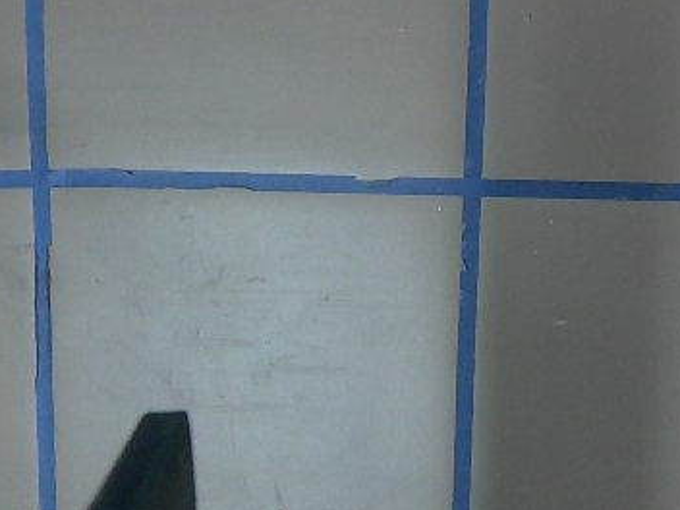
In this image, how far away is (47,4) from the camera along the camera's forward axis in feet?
1.62

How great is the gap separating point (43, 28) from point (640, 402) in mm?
387

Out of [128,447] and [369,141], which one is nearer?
[128,447]

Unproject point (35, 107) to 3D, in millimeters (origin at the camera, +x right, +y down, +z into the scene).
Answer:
(-167, -82, 504)

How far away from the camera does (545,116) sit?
474mm

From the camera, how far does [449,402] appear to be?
1.670ft

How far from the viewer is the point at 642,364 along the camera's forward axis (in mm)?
493

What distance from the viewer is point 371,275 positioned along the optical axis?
50.0 cm

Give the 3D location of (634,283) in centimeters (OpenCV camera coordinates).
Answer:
(16.0, 1.5, 48.5)

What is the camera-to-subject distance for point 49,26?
49.5 cm

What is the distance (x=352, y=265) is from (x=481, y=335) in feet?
0.27

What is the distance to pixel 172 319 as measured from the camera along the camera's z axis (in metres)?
0.52

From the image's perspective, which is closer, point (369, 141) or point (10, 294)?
point (369, 141)

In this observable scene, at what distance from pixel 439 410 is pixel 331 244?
11.2 cm

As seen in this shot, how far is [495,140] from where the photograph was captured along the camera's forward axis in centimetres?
47.9

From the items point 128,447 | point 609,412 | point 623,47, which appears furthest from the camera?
point 609,412

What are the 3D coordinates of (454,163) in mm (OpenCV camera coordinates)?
(62, -50, 484)

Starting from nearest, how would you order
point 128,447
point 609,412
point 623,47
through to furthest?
point 128,447, point 623,47, point 609,412

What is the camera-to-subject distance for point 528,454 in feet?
1.67

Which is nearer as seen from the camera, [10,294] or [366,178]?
[366,178]

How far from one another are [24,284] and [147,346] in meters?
0.08

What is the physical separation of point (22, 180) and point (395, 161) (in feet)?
0.68
